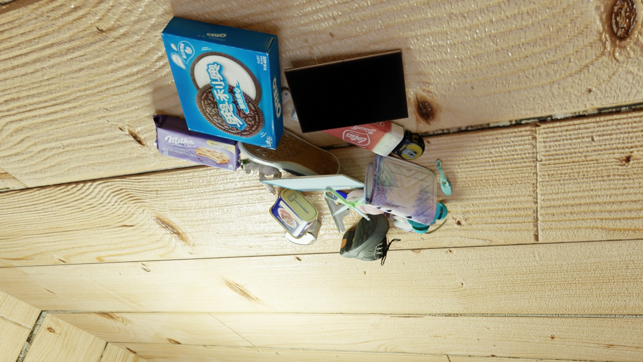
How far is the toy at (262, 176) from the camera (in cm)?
106.0
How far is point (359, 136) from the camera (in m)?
0.912
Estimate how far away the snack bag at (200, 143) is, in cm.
103.6
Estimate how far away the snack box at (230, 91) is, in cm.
86.1
